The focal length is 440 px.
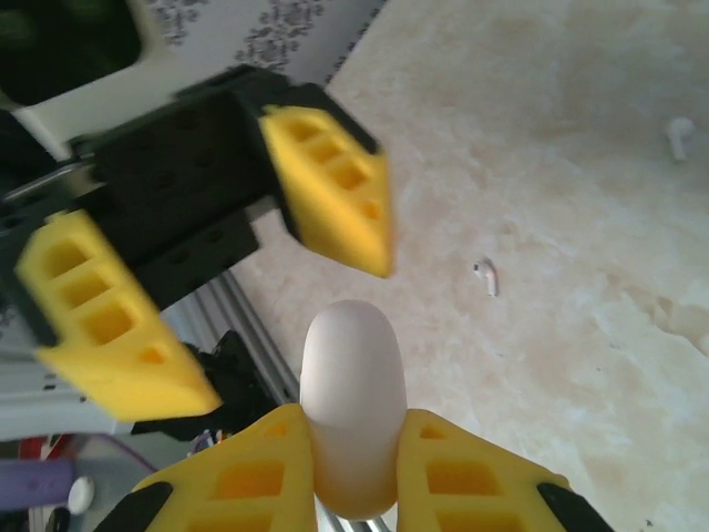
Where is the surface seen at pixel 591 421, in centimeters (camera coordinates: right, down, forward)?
(16.7, 10.6, 30.4)

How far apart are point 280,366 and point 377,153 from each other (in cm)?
41.0

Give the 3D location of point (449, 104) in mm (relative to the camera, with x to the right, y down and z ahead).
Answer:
(103, -180, 471)

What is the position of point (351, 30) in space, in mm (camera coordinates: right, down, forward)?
(-5, -367, 662)

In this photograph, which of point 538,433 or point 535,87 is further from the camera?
point 535,87

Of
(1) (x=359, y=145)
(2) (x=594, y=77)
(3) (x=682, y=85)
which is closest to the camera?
(1) (x=359, y=145)

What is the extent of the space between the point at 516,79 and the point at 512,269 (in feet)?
0.650

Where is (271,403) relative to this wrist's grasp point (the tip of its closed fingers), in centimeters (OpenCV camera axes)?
(-9.5, 11.7, 40.3)

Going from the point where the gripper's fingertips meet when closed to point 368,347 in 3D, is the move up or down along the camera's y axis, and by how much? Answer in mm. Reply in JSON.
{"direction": "up", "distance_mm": 20}

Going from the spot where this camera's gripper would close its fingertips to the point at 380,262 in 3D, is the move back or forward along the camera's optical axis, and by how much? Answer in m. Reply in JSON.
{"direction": "forward", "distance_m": 0.034}

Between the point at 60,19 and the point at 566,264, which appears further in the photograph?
the point at 566,264

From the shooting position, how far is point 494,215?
399 millimetres

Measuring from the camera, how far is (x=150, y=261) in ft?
0.514

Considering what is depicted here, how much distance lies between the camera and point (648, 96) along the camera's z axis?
1.135ft

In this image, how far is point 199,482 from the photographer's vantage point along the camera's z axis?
6.3cm

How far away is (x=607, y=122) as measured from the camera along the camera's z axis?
0.360 metres

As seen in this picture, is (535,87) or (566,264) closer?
(566,264)

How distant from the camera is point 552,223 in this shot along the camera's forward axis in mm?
364

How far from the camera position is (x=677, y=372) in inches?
11.15

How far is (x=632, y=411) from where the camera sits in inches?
11.48

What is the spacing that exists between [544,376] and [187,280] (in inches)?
10.91

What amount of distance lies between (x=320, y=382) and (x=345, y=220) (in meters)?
0.060

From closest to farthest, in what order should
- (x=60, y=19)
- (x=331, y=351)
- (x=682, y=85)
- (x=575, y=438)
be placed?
1. (x=331, y=351)
2. (x=60, y=19)
3. (x=575, y=438)
4. (x=682, y=85)

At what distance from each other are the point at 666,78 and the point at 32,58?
1.361 feet

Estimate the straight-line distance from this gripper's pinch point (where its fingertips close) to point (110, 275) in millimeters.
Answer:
75

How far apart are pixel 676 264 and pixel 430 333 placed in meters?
0.195

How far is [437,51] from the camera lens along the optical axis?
1.665ft
